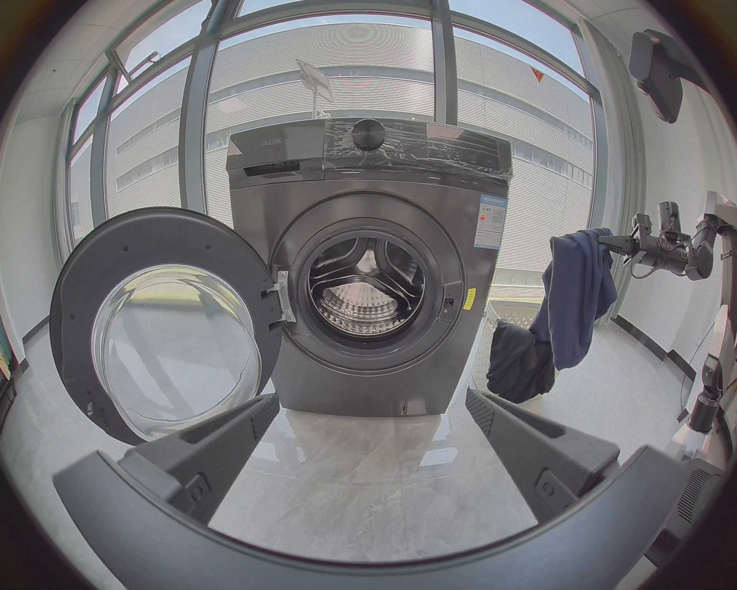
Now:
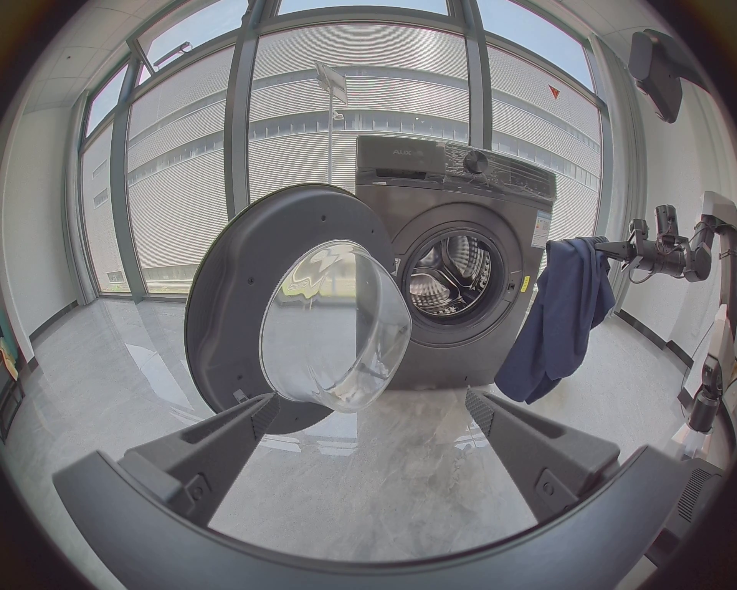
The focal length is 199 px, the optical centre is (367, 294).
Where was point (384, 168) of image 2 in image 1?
[250, 166]
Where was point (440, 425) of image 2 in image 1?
[364, 460]
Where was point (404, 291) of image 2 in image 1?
[299, 307]
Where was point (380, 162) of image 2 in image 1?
[247, 158]
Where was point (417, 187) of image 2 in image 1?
[292, 181]
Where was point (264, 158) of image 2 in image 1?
[219, 163]
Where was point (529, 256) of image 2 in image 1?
[472, 260]
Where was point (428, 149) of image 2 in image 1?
[304, 131]
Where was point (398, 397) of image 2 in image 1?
[325, 422]
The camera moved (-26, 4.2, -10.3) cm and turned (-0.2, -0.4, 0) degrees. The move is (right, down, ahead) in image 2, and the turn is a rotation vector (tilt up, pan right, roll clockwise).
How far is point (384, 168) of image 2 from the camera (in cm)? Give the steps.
Match in image 1: (250, 166)
Lens distortion: too large to triangulate
Depth by eye ≈ 41.4 cm
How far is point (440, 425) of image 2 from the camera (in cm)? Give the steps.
Match in image 1: (364, 460)
Lens distortion: too large to triangulate
Depth by eye ≈ 60.1 cm
